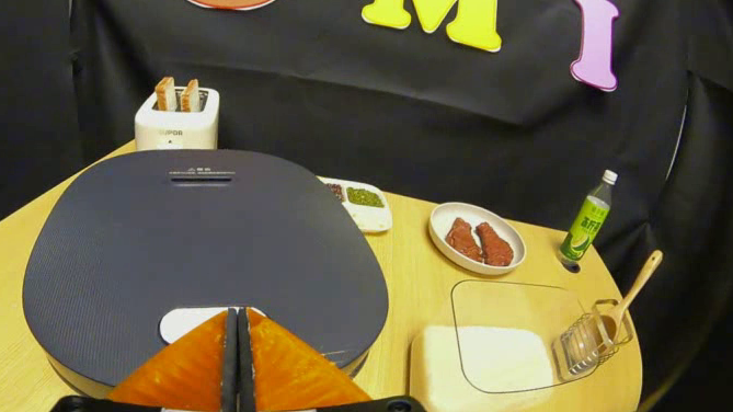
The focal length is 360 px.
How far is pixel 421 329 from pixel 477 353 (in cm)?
9.6

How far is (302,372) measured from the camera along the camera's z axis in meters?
0.098

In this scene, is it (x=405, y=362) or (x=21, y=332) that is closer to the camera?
(x=21, y=332)

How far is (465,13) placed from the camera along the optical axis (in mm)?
708

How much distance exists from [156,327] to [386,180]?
0.808 metres

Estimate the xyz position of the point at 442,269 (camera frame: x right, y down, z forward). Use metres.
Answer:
(0.131, 0.118, 0.569)

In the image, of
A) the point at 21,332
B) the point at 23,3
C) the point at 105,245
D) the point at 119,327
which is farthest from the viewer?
the point at 23,3

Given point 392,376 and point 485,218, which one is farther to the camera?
point 485,218

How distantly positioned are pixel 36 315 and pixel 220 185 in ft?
0.542

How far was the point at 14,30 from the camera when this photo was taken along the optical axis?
0.355 m

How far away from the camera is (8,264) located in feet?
0.798

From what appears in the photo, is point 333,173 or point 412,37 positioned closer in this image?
point 412,37

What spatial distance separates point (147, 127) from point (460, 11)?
29.49 inches

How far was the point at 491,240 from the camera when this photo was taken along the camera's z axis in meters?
0.652

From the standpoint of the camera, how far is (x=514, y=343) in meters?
0.378

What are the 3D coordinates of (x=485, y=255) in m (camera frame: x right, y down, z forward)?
(0.224, 0.104, 0.609)

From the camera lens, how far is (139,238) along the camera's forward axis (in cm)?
16.9

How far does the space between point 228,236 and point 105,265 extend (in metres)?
0.076

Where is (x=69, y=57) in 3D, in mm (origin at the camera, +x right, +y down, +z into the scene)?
(-685, -408, 535)

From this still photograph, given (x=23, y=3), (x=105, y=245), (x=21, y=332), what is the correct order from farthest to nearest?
1. (x=23, y=3)
2. (x=21, y=332)
3. (x=105, y=245)

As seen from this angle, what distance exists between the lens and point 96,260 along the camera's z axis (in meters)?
0.144

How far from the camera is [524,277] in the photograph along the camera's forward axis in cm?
60.5
